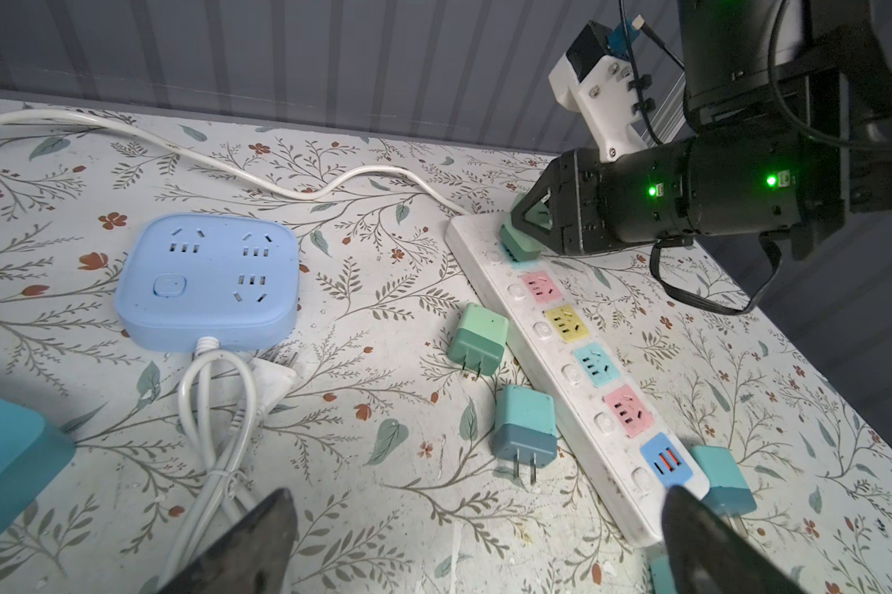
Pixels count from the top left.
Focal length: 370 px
Prompt: Along the image's horizontal, which way should someone push the blue square socket block at (661,454) to move it toward the teal plug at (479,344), left or right?
Response: Left.

Prompt: If you flipped this picture across its horizontal axis, on which side of the teal plug would the blue square socket block at (661,454) be: right or left?
Response: Right.

Prompt: If you swept your eyes up from the bottom edge of the picture, which of the teal plug or the blue square socket block at (661,454) would you come to first?
Response: The blue square socket block.

